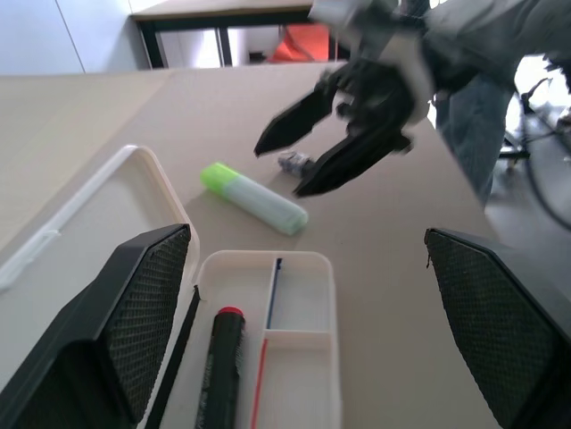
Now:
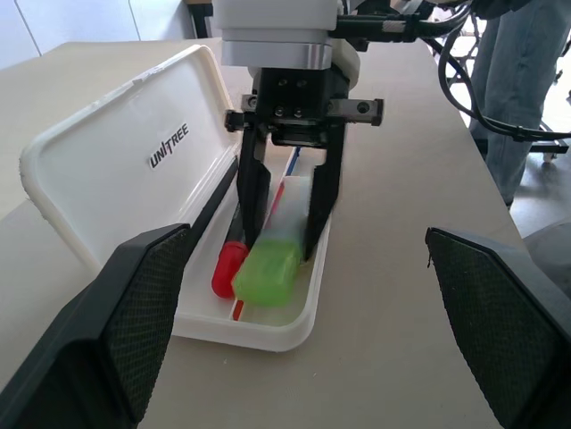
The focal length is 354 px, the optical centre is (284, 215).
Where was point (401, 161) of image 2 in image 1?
[408, 270]
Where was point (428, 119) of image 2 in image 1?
[428, 193]
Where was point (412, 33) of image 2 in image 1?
moved
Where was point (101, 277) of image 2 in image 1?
on the gripper
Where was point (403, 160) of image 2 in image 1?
[411, 268]
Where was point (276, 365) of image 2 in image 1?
out of view
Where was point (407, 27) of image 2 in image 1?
moved
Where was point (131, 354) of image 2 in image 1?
on the gripper
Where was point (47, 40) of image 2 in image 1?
out of view
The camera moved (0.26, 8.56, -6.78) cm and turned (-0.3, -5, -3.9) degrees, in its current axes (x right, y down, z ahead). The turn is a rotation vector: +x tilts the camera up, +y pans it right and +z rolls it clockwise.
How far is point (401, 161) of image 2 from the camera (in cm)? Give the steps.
Same point in image 1: (408, 270)
Lens distortion: small
Corrected for the turn = (408, 270) rotated by (0.3, 5, 3.9) degrees = (440, 280)
Parallax in y = 280 - 161 = 119 px
Pixels from centre = 280 - 215 = 65 px
Depth = (focal length · move down - pixels from centre · move ahead) / parallax = (354 · 8.56 - 65 · (-6.78)) / 119 = (3030.24 - (-440.7)) / 119 = 3470.94 / 119 = 29.2 cm
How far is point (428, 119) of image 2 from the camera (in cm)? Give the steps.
Same point in image 1: (428, 193)
Lens distortion: small
Corrected for the turn = (428, 193) rotated by (0.3, 5, 3.9) degrees = (467, 202)
Parallax in y = 202 - 119 = 83 px
Pixels from centre = 202 - 215 = -13 px
Depth = (focal length · move down - pixels from centre · move ahead) / parallax = (354 · 8.56 - (-13) · (-6.78)) / 83 = (3030.24 - 88.14) / 83 = 2942.1 / 83 = 35.4 cm
